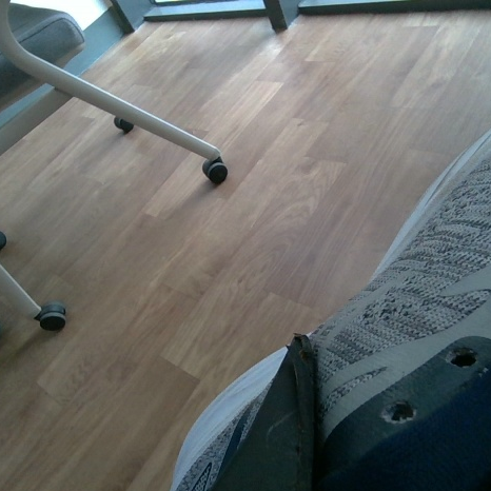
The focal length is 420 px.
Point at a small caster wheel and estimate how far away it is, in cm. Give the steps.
Location: (214, 168)
Edge pixels: (208, 160), (222, 181)
Size in the image = √((222 - 208)² + (181 - 160)²) = 25 px
Physical size ≈ 5.8 cm
Distance from the camera = focal length × physical size / size in the image = 420 × 5.8 / 25 = 97.4 cm
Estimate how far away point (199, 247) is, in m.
0.888
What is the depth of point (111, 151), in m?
1.288
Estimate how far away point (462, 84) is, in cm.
93.1
